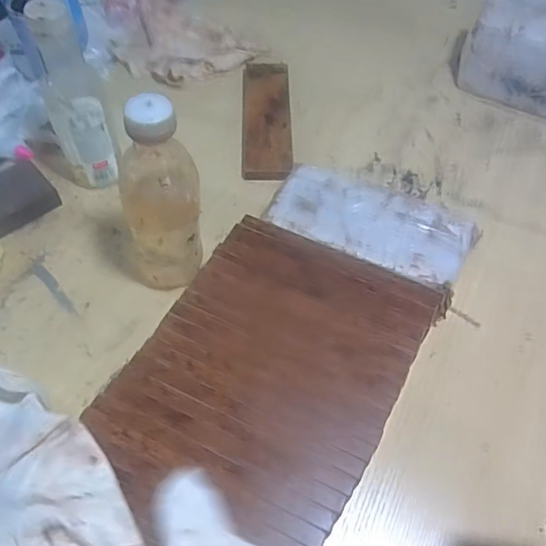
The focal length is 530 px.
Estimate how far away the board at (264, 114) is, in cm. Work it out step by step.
Edge pixels: (267, 63), (267, 180)
Physical span ≈ 15.5 cm
Span in pixels = 180 - 63 = 117 px
Distance = focal length × physical span / span in pixels = 530 × 15.5 / 117 = 70.2 cm
